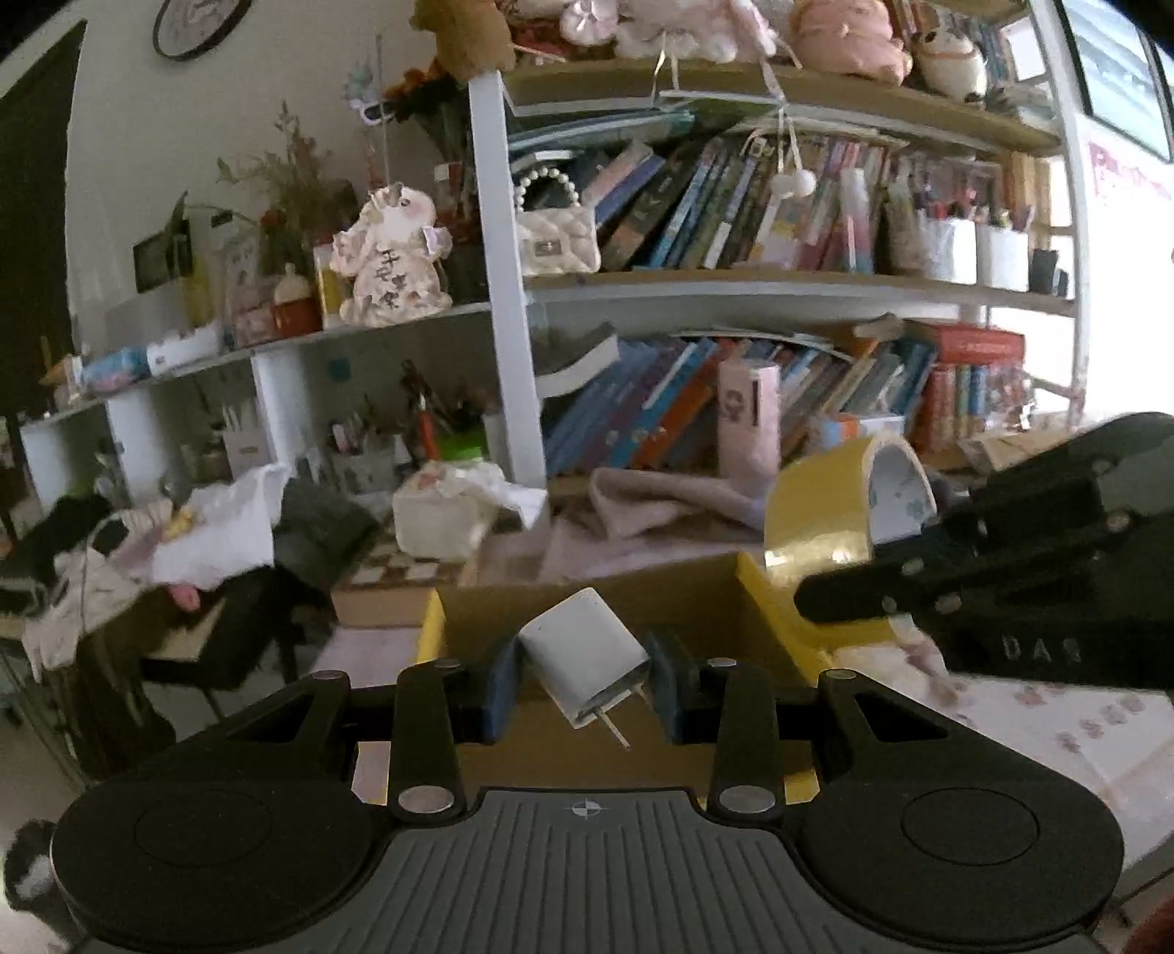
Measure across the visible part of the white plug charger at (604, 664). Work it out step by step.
Physical size ≈ 2.6 cm
Edge pixels: (555, 702), (637, 640)
Size in pixels = √((637 − 555)² + (702 − 640)²) = 103 px
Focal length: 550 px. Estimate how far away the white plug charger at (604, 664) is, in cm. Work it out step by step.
Depth = focal length × physical size ÷ size in pixels = 550 × 2.6 ÷ 103 = 13.9 cm
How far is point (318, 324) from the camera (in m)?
0.70
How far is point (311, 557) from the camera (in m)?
0.65
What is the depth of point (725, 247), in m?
0.69
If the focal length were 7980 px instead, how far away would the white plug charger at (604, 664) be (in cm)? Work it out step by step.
Depth = focal length × physical size ÷ size in pixels = 7980 × 2.6 ÷ 103 = 201.4 cm
